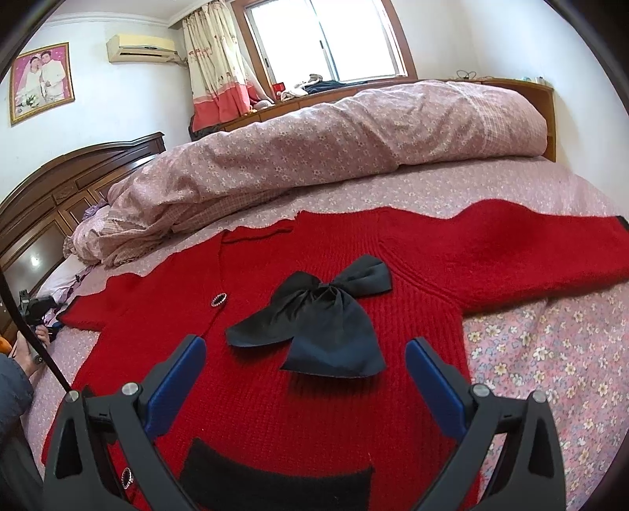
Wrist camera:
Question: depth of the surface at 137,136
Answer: The camera is 1.427 meters from the surface at 137,136.

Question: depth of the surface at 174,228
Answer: The camera is 0.502 meters from the surface at 174,228.

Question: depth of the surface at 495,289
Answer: The camera is 0.142 meters from the surface at 495,289.

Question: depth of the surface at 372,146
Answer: The camera is 0.392 meters from the surface at 372,146.

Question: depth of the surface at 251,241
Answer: The camera is 0.354 meters from the surface at 251,241.

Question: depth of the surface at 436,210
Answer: The camera is 0.281 meters from the surface at 436,210.

